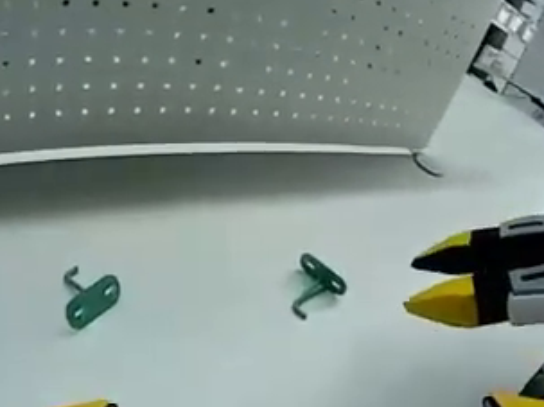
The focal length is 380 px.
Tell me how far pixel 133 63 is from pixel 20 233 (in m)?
0.17

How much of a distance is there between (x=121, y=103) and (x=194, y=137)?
91mm

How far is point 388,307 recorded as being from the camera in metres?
0.30

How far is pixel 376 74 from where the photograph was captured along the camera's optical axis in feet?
1.44

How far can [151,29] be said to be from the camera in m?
0.30

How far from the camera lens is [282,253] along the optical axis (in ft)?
1.05

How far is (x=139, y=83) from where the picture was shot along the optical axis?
32.5cm

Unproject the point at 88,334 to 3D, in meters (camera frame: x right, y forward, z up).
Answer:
(-0.118, 0.212, -0.081)

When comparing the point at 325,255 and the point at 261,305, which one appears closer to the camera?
the point at 261,305

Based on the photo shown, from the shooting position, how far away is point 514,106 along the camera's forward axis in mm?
1579

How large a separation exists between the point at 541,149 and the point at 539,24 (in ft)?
13.80

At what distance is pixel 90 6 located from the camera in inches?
10.12

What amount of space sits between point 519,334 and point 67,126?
0.50 meters

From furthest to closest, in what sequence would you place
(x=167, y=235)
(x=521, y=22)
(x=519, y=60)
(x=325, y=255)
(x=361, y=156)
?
1. (x=519, y=60)
2. (x=521, y=22)
3. (x=361, y=156)
4. (x=325, y=255)
5. (x=167, y=235)

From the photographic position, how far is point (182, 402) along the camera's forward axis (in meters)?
0.20

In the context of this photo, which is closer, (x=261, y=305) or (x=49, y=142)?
(x=261, y=305)

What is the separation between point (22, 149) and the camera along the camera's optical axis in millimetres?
307

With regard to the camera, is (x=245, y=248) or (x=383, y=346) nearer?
(x=383, y=346)

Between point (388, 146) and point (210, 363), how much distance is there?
0.43m

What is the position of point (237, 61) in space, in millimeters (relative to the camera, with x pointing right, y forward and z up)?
(-35, 356, 139)

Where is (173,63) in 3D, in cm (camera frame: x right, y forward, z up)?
(-9.2, 32.8, 13.0)

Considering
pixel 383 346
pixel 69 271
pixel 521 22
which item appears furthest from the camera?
pixel 521 22

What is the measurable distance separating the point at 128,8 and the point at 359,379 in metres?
0.34
